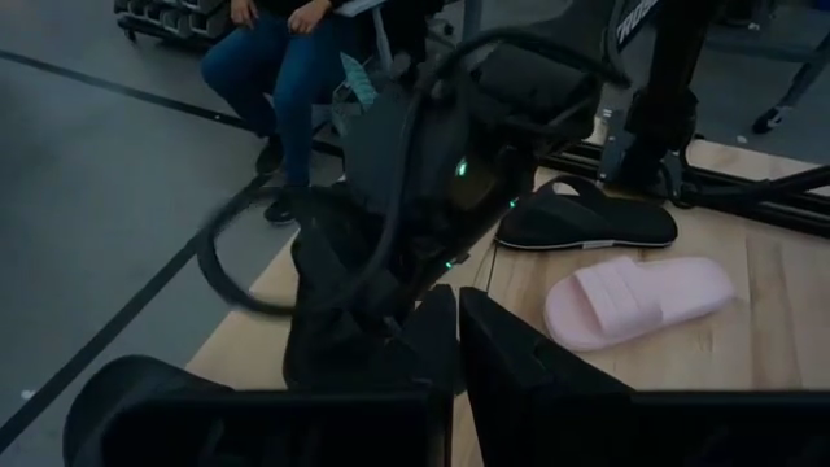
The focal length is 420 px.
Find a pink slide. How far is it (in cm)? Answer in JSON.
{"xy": [624, 299], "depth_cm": 49.5}
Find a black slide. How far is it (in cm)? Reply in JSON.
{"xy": [554, 221], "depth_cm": 59.5}
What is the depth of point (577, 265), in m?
0.601
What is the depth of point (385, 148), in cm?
21.1
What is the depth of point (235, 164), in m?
2.009
